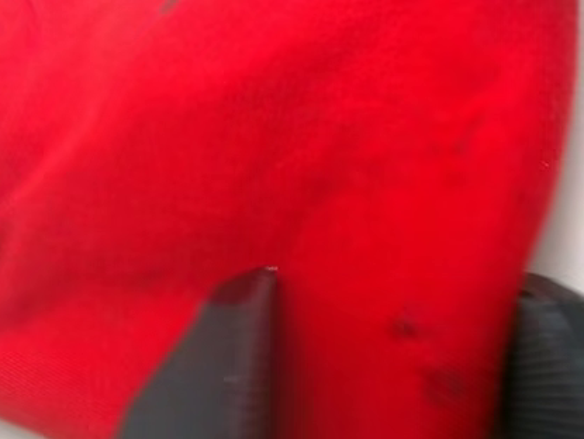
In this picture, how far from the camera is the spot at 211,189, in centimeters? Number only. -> 10.3
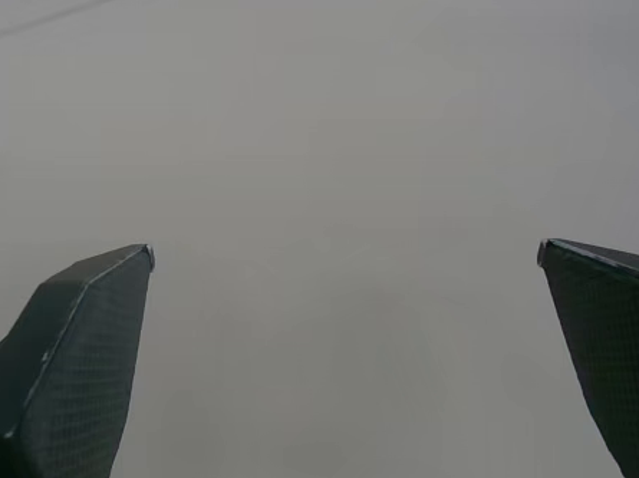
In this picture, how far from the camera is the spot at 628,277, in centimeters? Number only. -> 7.7
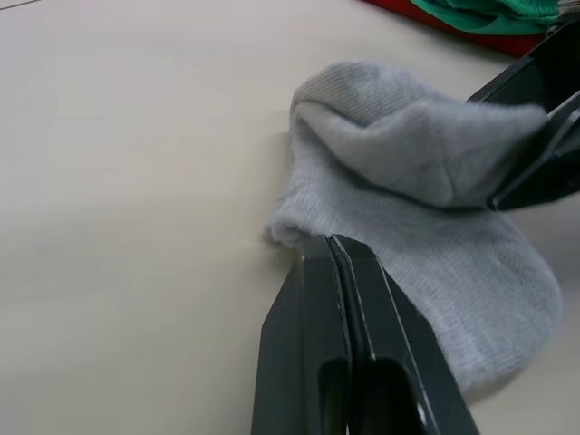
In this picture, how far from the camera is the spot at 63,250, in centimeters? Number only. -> 10.3
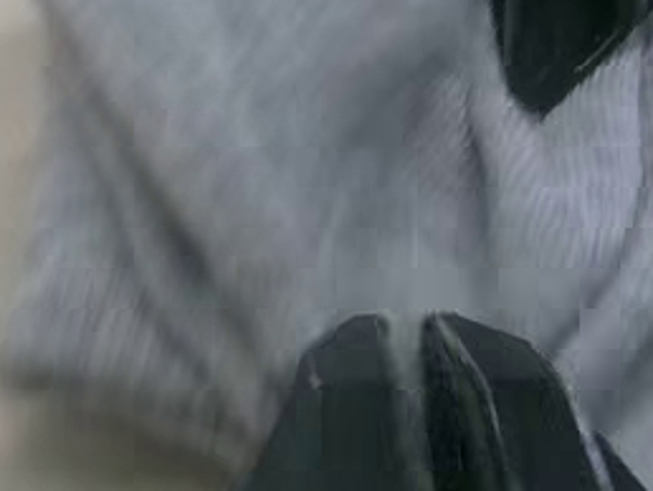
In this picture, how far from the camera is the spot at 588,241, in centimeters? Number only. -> 11.6
